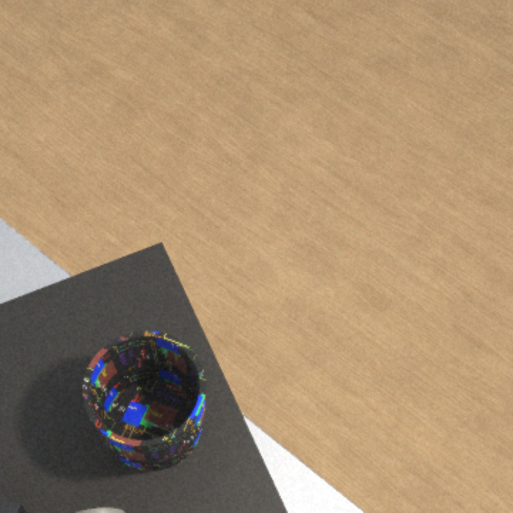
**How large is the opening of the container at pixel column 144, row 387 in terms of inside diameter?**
8.3 cm

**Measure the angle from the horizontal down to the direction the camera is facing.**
61°

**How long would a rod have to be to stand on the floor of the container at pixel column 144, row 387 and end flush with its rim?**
7.2 cm

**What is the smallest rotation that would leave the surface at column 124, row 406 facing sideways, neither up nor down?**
90°

